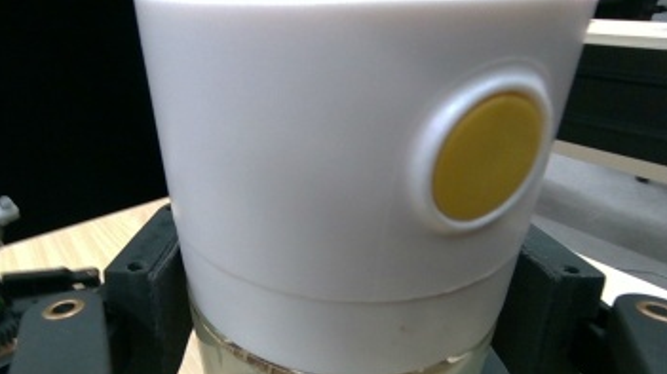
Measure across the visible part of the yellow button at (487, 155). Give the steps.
Real size ≈ 1.4 cm
Endpoints: (437, 206), (536, 107)
Size in pixels = sqrt((536 - 437)^2 + (206 - 107)^2) = 140 px
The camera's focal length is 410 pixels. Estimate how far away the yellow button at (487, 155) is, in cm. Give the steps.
Depth = focal length * real size / size in pixels = 410 * 1.4 / 140 = 4.1 cm
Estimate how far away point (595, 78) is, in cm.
134.3
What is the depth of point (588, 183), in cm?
196.6
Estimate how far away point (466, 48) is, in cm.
3.6
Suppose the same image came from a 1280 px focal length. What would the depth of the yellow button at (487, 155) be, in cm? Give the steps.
Depth = focal length * real size / size in pixels = 1280 * 1.4 / 140 = 12.8 cm
